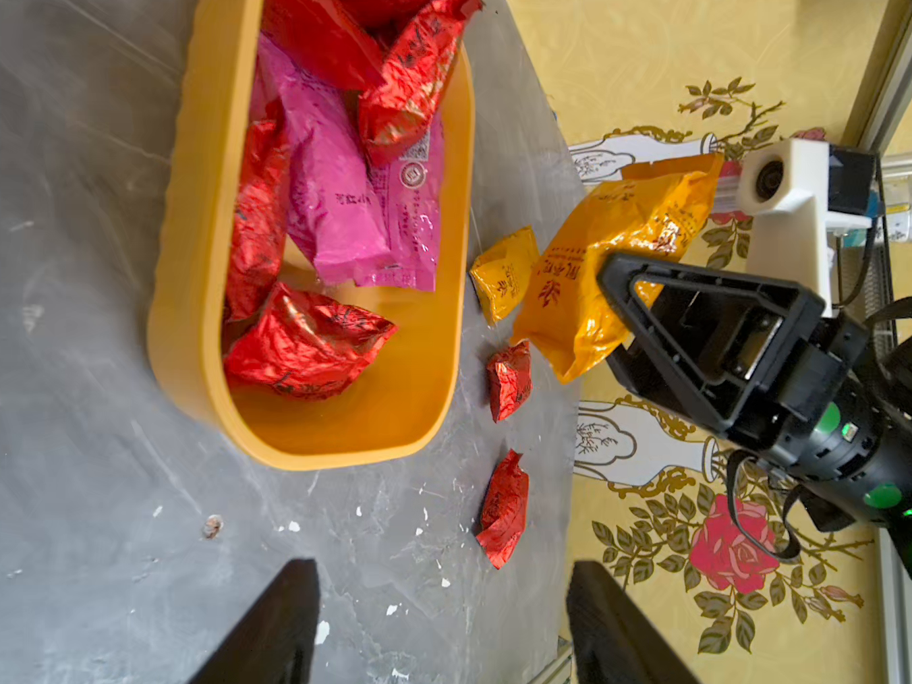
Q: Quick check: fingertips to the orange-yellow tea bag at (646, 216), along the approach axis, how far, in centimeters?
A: 14.1 centimeters
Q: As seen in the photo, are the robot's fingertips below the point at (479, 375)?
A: yep
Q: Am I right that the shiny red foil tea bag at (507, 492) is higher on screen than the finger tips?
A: yep
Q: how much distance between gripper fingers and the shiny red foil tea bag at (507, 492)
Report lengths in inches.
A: 15.2 inches
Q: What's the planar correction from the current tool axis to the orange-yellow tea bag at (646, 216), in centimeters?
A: right by 9.5 centimeters, then up by 3.9 centimeters
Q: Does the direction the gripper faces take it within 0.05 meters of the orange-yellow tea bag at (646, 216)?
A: nope
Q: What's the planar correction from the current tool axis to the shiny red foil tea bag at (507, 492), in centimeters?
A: right by 7.4 centimeters, then down by 25.8 centimeters
